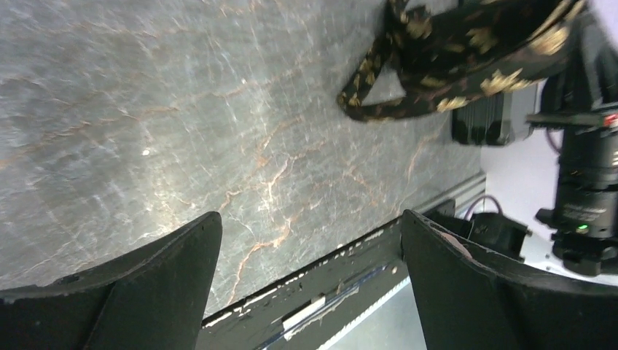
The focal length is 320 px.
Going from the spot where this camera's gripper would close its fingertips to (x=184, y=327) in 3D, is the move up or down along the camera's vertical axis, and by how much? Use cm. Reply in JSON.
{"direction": "down", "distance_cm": 3.2}

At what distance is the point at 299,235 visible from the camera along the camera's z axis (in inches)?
14.33

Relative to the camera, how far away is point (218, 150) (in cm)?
28.0

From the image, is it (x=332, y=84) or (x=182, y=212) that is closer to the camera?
(x=182, y=212)

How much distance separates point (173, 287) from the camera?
0.10 meters

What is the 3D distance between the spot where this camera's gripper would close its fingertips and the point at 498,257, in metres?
0.08

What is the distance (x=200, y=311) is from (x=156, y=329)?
0.04 m

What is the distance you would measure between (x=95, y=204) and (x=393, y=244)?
0.42 meters

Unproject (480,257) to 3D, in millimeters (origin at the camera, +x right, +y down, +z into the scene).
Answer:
(46, 23, 87)

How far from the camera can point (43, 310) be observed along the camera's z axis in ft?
0.17

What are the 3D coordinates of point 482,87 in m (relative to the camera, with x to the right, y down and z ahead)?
(0.155, -0.082, 0.288)

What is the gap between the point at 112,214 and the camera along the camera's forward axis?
0.749ft

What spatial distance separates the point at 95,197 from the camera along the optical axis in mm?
220

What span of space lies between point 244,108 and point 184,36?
0.247 ft

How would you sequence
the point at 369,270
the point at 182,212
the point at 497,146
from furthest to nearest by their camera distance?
the point at 497,146
the point at 369,270
the point at 182,212

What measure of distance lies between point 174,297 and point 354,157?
33.8 cm

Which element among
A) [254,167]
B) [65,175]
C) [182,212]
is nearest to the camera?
[65,175]

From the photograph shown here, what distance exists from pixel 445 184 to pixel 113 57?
58.5 cm

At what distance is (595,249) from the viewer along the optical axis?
1.081 ft

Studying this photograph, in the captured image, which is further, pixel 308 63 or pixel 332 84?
pixel 332 84

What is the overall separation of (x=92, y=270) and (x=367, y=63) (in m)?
0.39

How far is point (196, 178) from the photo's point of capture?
26.9 cm

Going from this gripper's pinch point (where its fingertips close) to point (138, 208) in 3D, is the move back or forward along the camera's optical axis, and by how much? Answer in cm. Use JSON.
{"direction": "forward", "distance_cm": 9.0}

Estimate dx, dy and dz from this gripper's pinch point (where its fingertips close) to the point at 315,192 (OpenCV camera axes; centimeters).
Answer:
(0.3, 0.1, 22.3)

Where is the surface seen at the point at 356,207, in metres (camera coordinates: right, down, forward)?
(0.059, 0.043, 0.432)

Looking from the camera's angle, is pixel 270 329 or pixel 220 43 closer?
pixel 220 43

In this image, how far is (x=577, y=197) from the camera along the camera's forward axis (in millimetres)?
309
